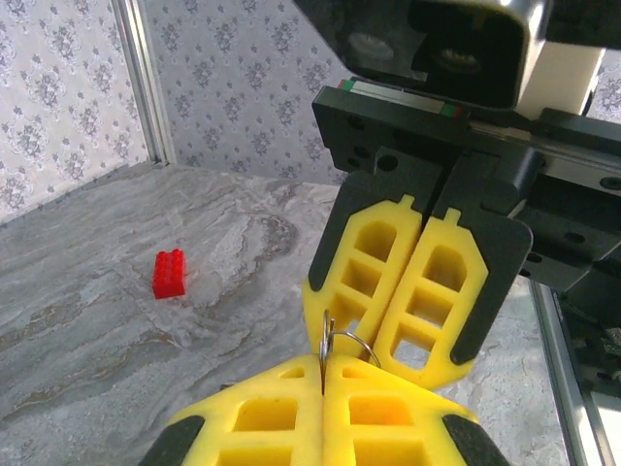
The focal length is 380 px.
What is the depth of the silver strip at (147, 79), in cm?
76.0
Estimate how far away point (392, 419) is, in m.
0.072
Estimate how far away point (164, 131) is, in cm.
82.3
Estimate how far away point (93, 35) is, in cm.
66.9
